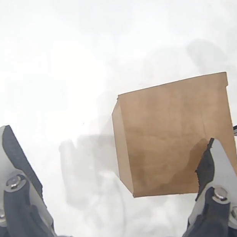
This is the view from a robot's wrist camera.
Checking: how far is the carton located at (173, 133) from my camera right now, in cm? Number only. 13.3
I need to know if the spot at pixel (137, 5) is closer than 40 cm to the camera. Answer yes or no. yes
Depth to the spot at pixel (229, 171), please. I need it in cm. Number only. 9.9
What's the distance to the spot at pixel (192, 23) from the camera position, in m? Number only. 0.261
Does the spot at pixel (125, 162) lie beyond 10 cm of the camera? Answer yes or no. yes
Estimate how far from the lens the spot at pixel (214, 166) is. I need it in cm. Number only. 10.1
